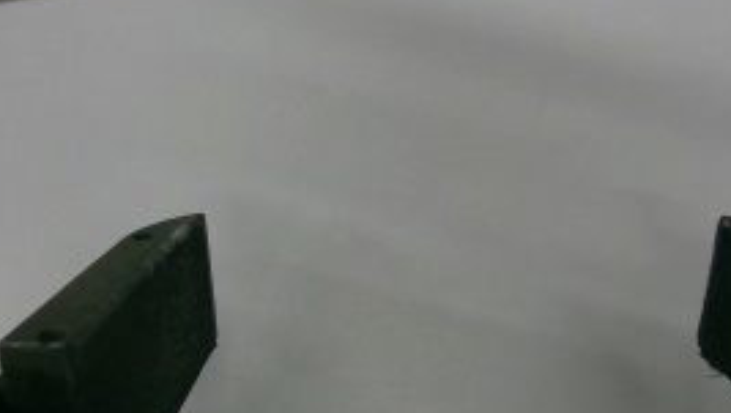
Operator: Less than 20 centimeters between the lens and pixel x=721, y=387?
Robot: yes
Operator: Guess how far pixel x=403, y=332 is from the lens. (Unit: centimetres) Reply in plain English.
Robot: Roughly 11.2 centimeters.
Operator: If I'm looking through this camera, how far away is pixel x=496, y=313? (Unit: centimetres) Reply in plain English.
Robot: It's about 11.3 centimeters away.
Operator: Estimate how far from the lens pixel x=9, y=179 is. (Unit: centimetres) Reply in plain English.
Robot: Roughly 12.7 centimeters from the viewpoint.
